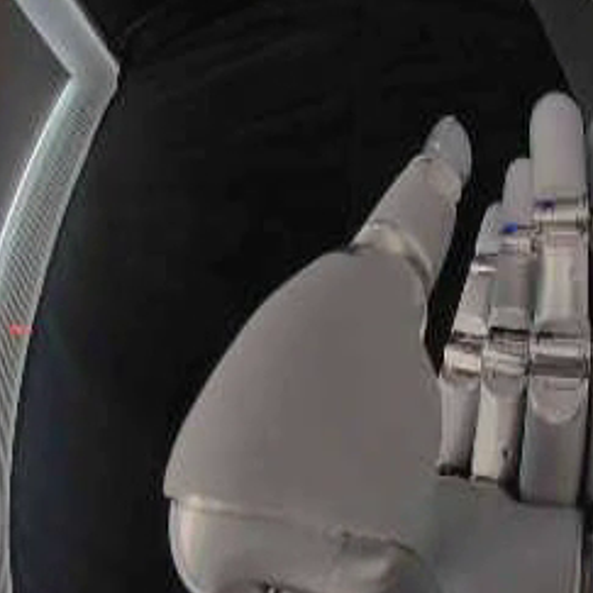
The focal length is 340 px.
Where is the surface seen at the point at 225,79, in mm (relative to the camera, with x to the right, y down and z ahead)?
(-293, -622, 1130)

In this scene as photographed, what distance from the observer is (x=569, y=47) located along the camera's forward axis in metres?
0.268

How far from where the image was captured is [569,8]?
0.244 m

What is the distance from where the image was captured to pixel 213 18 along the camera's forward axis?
136.6 cm

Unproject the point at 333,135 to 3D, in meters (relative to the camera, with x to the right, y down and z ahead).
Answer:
(0.081, -0.327, 0.799)

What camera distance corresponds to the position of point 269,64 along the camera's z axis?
41.04 inches

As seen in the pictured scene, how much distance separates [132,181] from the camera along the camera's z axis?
1.148 metres

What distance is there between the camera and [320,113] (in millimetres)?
844

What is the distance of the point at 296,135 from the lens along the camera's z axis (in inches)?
33.88

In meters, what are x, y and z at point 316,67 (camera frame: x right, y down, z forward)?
(0.031, -0.557, 0.923)

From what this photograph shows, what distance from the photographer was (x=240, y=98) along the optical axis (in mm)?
1046

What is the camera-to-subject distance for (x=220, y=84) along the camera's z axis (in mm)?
1132
